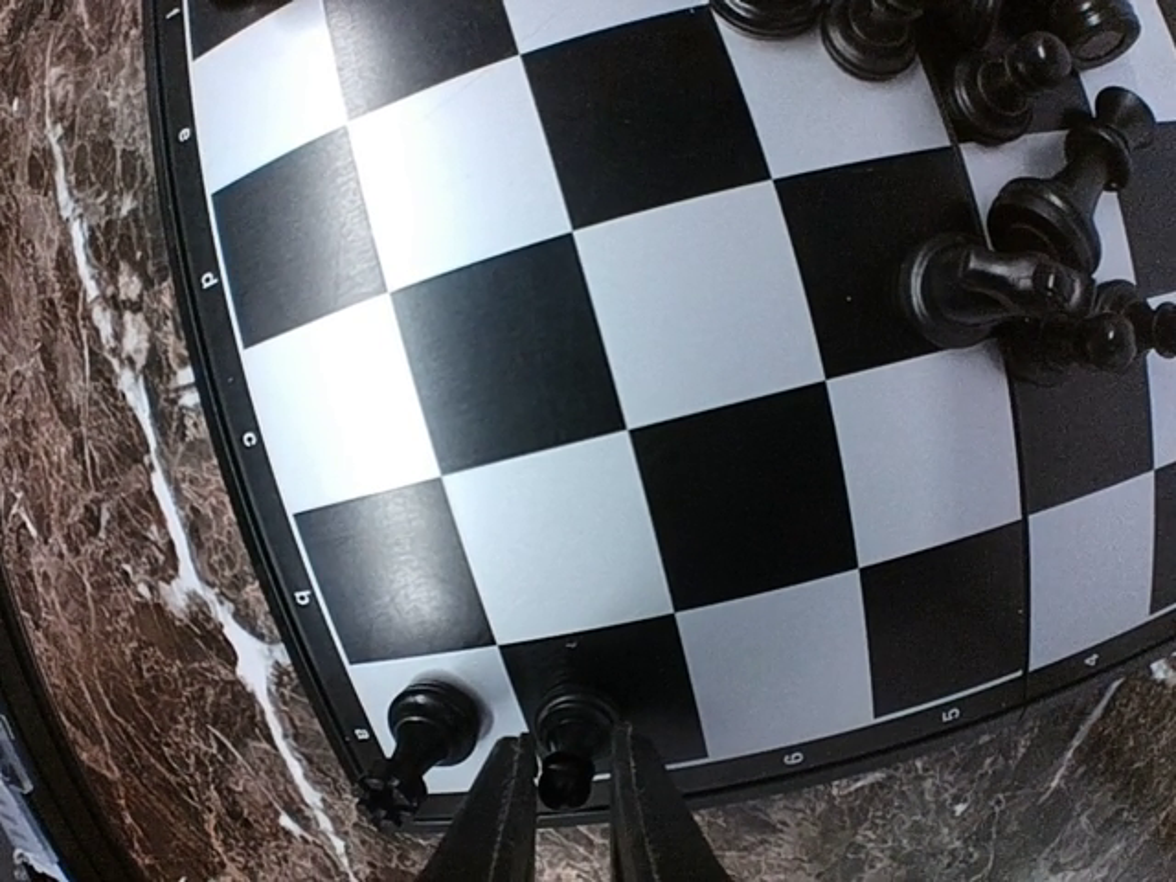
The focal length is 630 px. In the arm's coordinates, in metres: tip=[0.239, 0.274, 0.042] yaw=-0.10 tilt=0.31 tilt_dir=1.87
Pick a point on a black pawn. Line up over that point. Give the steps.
Black pawn: pixel (995, 90)
Going straight down, the gripper lands at: (573, 762)
Offset right in the picture ≈ 0.064 m
Offset up in the picture ≈ 0.106 m
Picture right, in the arm's axes = (cos(yaw), sin(yaw)) = (cos(-0.10), sin(-0.10)) = (0.995, -0.100)
Picture up, in the arm's axes = (-sin(yaw), cos(yaw)) = (0.100, 0.995)
Move = offset right * picture right + offset up * picture up = 0.064 * (0.995, -0.100) + 0.106 * (0.100, 0.995) = (0.074, 0.099) m
Target = tip + move = (0.239, 0.274) + (0.074, 0.099) = (0.313, 0.373) m
Distance to move = sqrt(0.074^2 + 0.099^2) = 0.124 m
Lined up already (within 0.02 m)? 0.124 >= 0.02, so no
